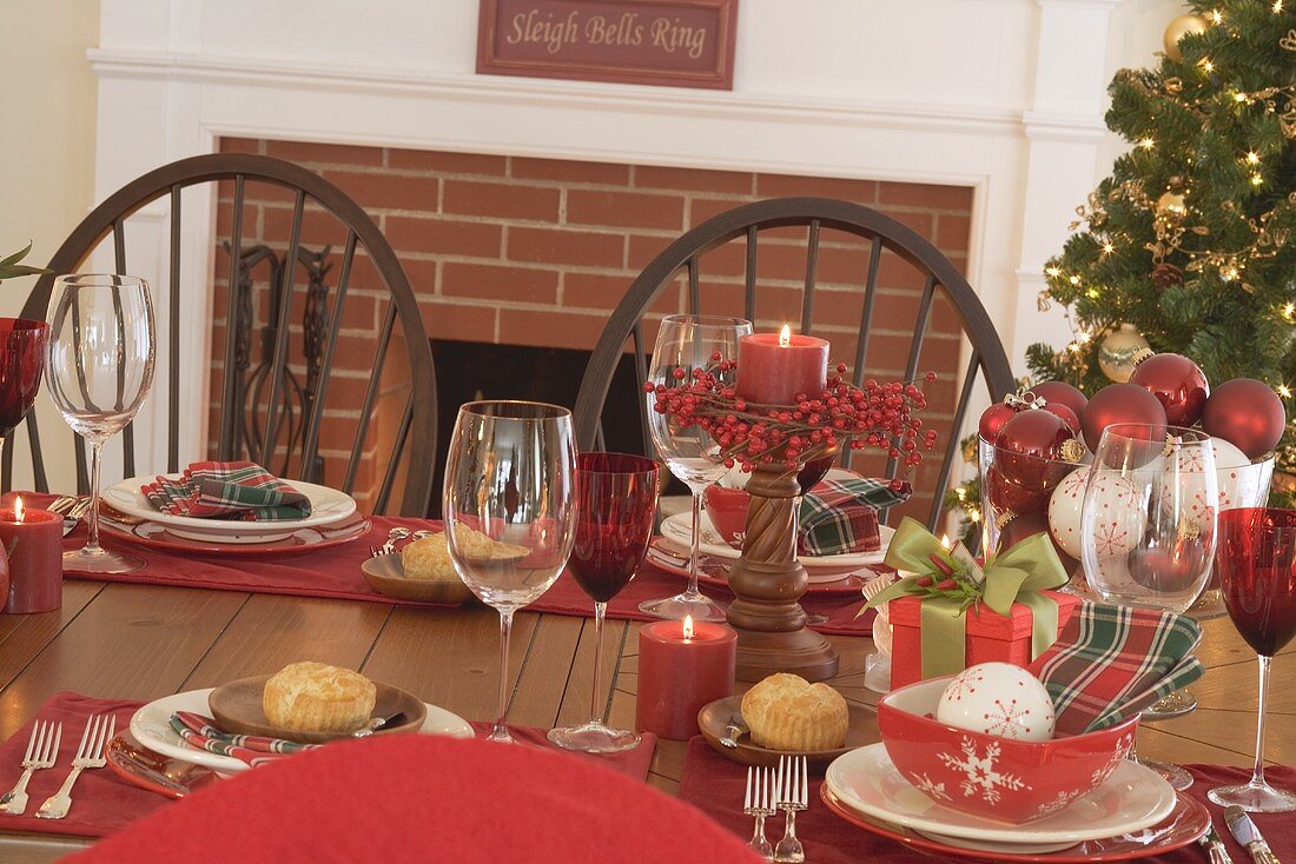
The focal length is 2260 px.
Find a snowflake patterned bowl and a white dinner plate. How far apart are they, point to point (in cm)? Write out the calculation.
Snowflake patterned bowl: at (994, 761), depth ≈ 133.0 cm
White dinner plate: at (1058, 829), depth ≈ 135.8 cm
Gap in the image plane ≈ 6.2 cm
Depth gap = 135.8 - 133.0 = 2.8 cm
Straight-line distance = √(gap in the image plane² + depth gap²) = √(6.2² + 2.8²) = 6.8 cm
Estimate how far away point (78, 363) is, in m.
1.871
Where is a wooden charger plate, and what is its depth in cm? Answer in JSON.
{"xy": [255, 719], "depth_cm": 145.6}
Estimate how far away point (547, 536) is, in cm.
145.5
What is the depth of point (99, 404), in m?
1.881
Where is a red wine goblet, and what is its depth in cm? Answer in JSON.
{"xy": [607, 565], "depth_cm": 155.0}
